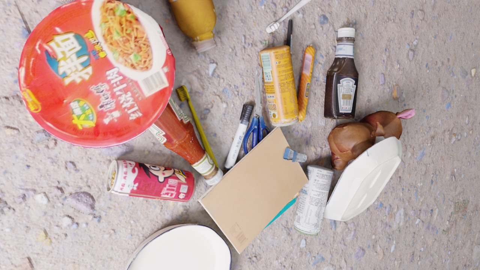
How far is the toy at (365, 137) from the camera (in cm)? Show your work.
Edges: (331, 157), (415, 111)
True size across the line of sight ≈ 21.8 cm
Size in pixels = sqrt((415 - 331)^2 + (157 - 111)^2) = 96 px
Focal length ≈ 340 px
Depth = focal length * true size / size in pixels = 340 * 21.8 / 96 = 77.2 cm
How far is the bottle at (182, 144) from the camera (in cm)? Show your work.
Edges: (161, 114), (217, 182)
True size across the line of sight ≈ 14.6 cm
Size in pixels = sqrt((217 - 161)^2 + (182 - 114)^2) = 88 px
Depth = focal length * true size / size in pixels = 340 * 14.6 / 88 = 56.4 cm
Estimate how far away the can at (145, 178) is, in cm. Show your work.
Edges: (107, 175), (194, 185)
True size across the line of sight ≈ 14.2 cm
Size in pixels = sqrt((194 - 107)^2 + (185 - 175)^2) = 88 px
Depth = focal length * true size / size in pixels = 340 * 14.2 / 88 = 54.9 cm
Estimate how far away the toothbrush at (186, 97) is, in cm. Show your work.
Edges: (182, 85), (216, 166)
True size across the line of sight ≈ 15.5 cm
Size in pixels = sqrt((216 - 182)^2 + (166 - 85)^2) = 88 px
Depth = focal length * true size / size in pixels = 340 * 15.5 / 88 = 59.9 cm
